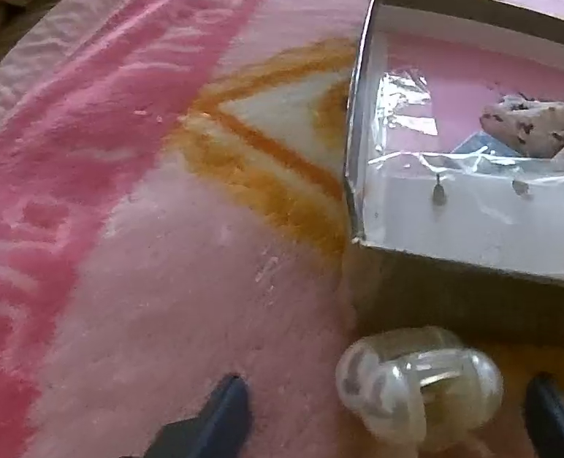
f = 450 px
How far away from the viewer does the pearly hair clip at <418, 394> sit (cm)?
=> around 9.0 centimetres
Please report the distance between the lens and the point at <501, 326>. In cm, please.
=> around 11.9 centimetres
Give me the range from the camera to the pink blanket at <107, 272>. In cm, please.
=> around 15.6 centimetres
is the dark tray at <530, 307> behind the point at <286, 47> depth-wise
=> nope
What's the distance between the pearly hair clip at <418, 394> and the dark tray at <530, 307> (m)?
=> around 0.045 metres
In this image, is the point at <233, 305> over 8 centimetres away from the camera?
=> yep
